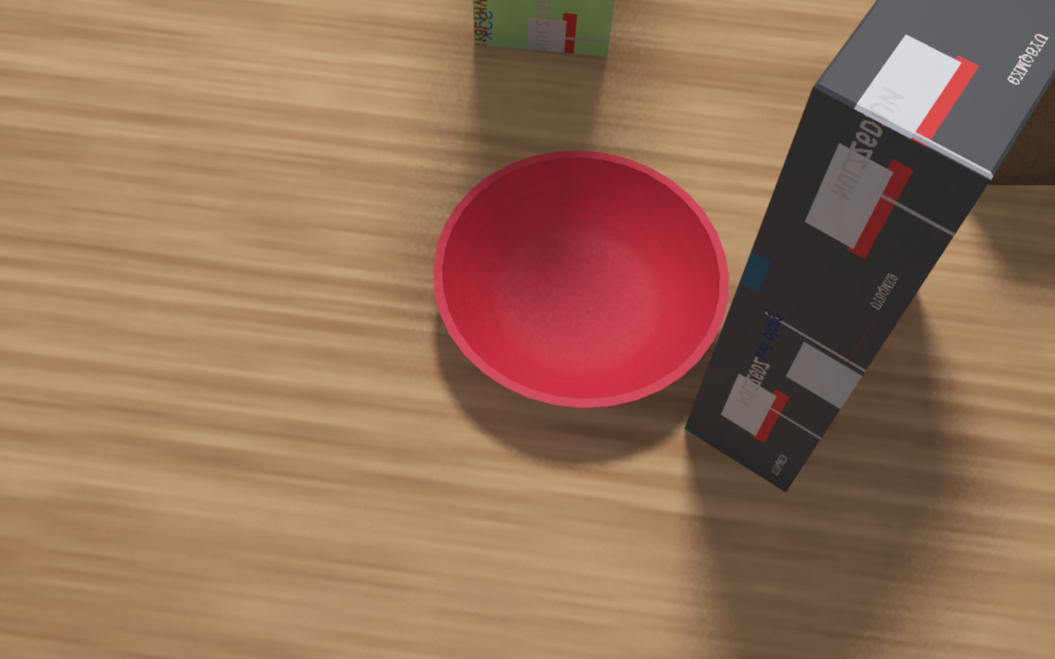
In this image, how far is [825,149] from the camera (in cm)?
24.7

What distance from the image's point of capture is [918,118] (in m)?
0.23

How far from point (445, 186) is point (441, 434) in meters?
0.10

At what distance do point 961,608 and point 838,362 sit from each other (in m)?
0.11

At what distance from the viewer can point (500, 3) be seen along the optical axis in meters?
0.44

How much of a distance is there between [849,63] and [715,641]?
0.636 feet

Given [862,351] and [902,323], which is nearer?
[862,351]

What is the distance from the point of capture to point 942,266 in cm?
42.5

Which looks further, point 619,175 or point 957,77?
point 619,175

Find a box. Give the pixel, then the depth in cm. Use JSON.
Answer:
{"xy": [866, 213], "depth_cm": 25.5}

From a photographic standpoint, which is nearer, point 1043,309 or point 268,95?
point 1043,309

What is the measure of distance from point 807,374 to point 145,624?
0.21 m

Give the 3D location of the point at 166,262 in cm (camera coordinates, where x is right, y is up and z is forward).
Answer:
(-12.7, 2.4, 41.8)

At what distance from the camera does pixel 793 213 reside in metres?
0.27

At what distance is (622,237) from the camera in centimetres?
42.1

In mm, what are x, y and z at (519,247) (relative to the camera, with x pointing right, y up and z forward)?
(-3, 29, 418)

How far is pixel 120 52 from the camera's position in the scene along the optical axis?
18.10 inches

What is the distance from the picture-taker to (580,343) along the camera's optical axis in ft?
1.32
